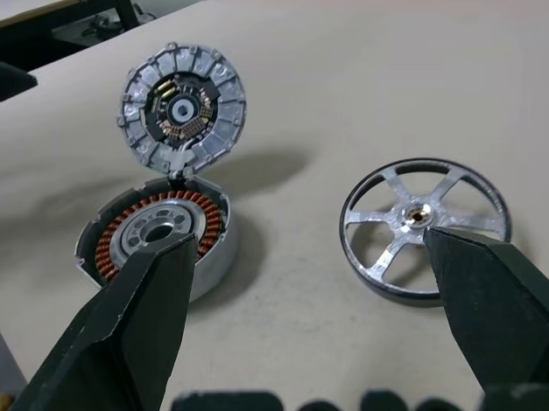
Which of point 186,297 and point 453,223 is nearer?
point 186,297

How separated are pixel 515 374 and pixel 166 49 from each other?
9.45 inches

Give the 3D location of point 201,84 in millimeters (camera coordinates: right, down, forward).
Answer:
(-48, -81, 229)

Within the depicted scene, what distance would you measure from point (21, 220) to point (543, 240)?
35.6 centimetres

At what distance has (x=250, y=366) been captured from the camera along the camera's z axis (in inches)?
6.53

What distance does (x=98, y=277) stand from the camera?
188 mm

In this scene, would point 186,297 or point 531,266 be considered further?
point 186,297

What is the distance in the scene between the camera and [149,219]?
21.0 centimetres

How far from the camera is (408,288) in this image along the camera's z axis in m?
0.175

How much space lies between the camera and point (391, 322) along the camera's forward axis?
0.168 meters

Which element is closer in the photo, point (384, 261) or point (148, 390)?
point (148, 390)

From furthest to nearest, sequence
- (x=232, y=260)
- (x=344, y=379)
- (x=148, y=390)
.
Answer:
(x=232, y=260)
(x=344, y=379)
(x=148, y=390)

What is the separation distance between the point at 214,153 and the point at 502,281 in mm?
186

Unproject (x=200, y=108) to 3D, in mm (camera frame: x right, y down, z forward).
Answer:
(-49, -65, 232)

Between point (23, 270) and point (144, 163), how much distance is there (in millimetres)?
112

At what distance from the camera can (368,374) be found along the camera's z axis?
0.152 metres

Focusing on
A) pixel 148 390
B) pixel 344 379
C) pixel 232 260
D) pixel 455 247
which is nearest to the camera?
pixel 148 390

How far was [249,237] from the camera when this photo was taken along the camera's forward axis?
220 millimetres

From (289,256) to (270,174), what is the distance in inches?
2.99

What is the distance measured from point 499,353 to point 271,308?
12.7 cm

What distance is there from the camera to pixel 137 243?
0.653 ft

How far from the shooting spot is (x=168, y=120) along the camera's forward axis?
0.233 meters

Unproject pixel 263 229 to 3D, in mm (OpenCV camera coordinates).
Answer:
(-7, 16, 223)
